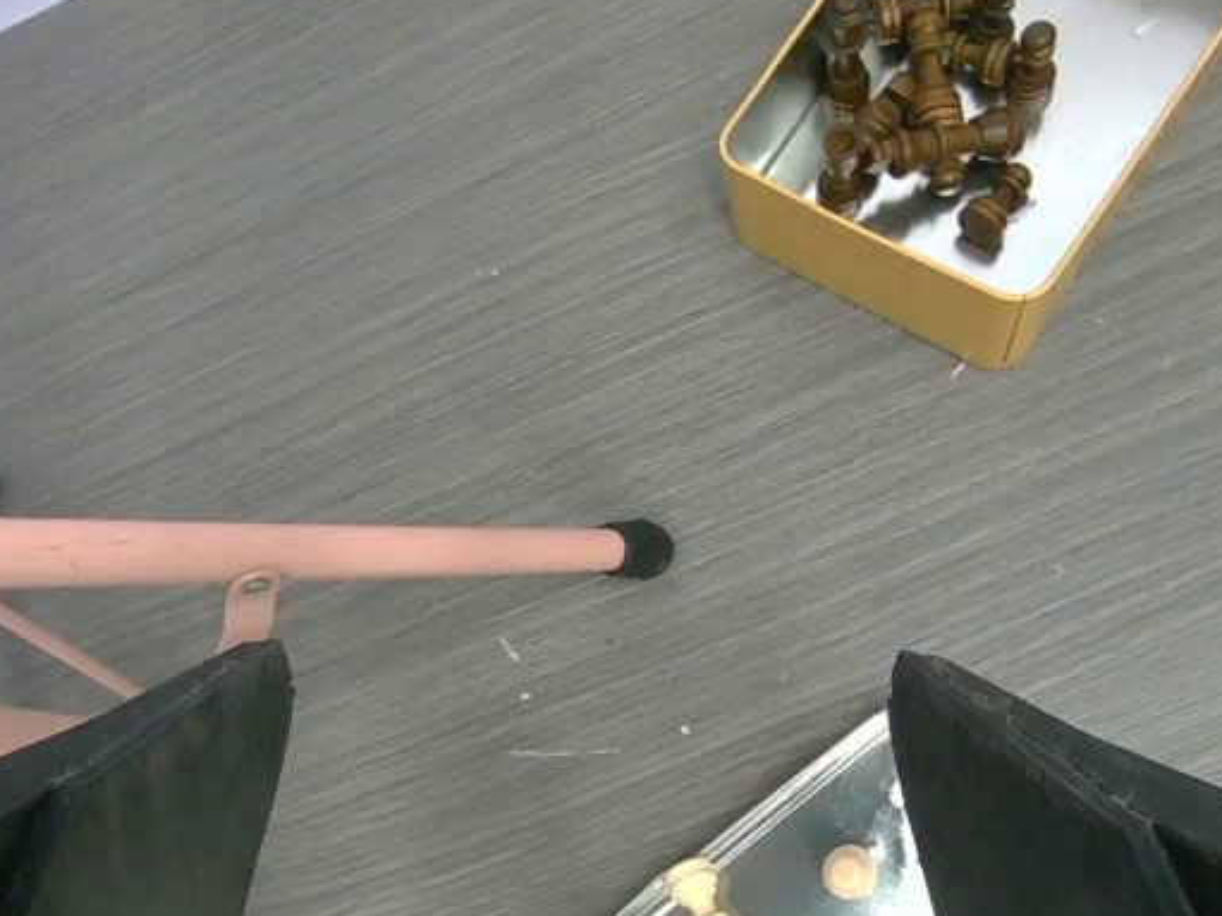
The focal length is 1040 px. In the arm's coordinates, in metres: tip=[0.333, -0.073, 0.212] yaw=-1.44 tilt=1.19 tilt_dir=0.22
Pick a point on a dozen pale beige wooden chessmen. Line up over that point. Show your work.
Dozen pale beige wooden chessmen: at (692, 876)
Spot straight below the gripper: (732, 780)
Offset right in the picture ≈ -0.011 m
Offset up in the picture ≈ -0.029 m
Picture right, in the arm's axes = (cos(yaw), sin(yaw)) = (cos(-1.44), sin(-1.44)) = (0.130, -0.991)
Picture up, in the arm's axes = (-sin(yaw), cos(yaw)) = (0.991, 0.130)
Move = offset right × picture right + offset up × picture up = -0.011 × (0.130, -0.991) + (-0.029) × (0.991, 0.130) = (-0.030, 0.007) m
Target = tip + move = (0.333, -0.073) + (-0.030, 0.007) = (0.303, -0.066) m
Distance to move = √((-0.030)² + 0.007²) = 0.031 m
Lined up to begin with (within 0.02 m)? 0.031 ≥ 0.02, so no
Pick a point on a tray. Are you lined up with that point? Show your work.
Tray: at (1144, 17)
Spot straight below the gripper: (732, 780)
Offset right in the picture ≈ 0.159 m
Offset up in the picture ≈ 0.259 m
Picture right, in the arm's axes = (cos(yaw), sin(yaw)) = (cos(-1.44), sin(-1.44)) = (0.130, -0.991)
Picture up, in the arm's axes = (-sin(yaw), cos(yaw)) = (0.991, 0.130)
Move = offset right × picture right + offset up × picture up = 0.159 × (0.130, -0.991) + 0.259 × (0.991, 0.130) = (0.277, -0.124) m
Target = tip + move = (0.333, -0.073) + (0.277, -0.124) = (0.610, -0.197) m
Distance to move = √(0.277² + (-0.124)²) = 0.303 m
Lined up (within 0.02 m)? 0.303 ≥ 0.02, so no
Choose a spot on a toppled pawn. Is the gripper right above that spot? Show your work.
Toppled pawn: at (988, 214)
Spot straight below the gripper: (732, 780)
Offset right in the picture ≈ 0.096 m
Offset up in the picture ≈ 0.179 m
Picture right, in the arm's axes = (cos(yaw), sin(yaw)) = (cos(-1.44), sin(-1.44)) = (0.130, -0.991)
Picture up, in the arm's axes = (-sin(yaw), cos(yaw)) = (0.991, 0.130)
Move = offset right × picture right + offset up × picture up = 0.096 × (0.130, -0.991) + 0.179 × (0.991, 0.130) = (0.190, -0.072) m
Target = tip + move = (0.333, -0.073) + (0.190, -0.072) = (0.523, -0.145) m
Distance to move = √(0.190² + (-0.072)²) = 0.203 m
Lined up (within 0.02 m)? 0.203 ≥ 0.02, so no
